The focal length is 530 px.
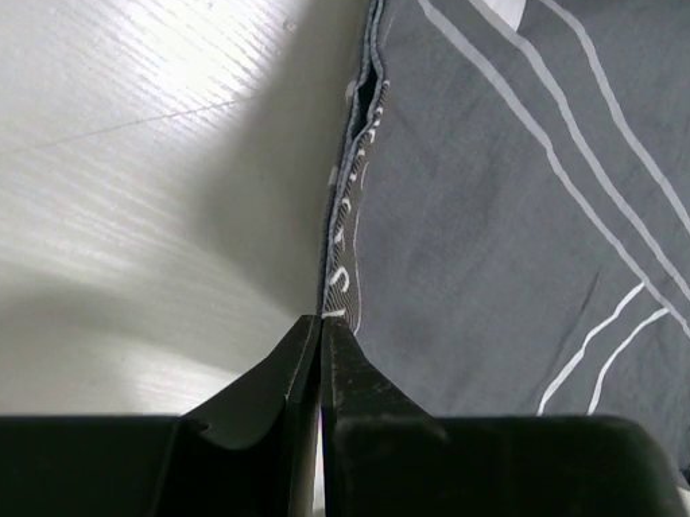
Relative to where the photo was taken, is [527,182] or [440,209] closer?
[440,209]

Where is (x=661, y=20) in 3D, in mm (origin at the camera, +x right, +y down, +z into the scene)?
(189, -142, 316)

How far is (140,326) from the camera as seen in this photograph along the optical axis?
18.2 centimetres

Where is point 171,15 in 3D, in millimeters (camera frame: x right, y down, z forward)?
(-53, -75, 162)

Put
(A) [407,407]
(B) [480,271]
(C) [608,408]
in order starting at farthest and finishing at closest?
(C) [608,408] → (B) [480,271] → (A) [407,407]

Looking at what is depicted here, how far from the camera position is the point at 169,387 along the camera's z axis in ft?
0.641

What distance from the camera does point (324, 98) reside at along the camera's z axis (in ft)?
0.656

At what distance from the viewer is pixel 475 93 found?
240 millimetres

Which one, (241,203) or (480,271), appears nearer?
(241,203)

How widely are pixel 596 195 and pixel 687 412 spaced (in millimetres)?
364

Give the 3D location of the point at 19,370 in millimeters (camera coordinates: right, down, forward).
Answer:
(-102, 35, 163)

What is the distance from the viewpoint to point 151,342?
0.612 ft

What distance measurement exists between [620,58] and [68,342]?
316 millimetres

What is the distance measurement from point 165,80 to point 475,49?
13.7cm

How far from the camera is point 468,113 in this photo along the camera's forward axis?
24.0 centimetres

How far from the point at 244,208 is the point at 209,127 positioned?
0.031 m

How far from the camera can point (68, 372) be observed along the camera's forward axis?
6.76 inches

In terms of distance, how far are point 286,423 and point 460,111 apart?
19.4 cm

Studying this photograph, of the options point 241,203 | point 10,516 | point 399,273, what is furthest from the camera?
point 399,273

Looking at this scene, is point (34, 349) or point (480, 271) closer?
point (34, 349)

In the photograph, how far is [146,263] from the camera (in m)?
0.178

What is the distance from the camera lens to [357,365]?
0.103 m

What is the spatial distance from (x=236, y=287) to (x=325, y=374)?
10.8cm
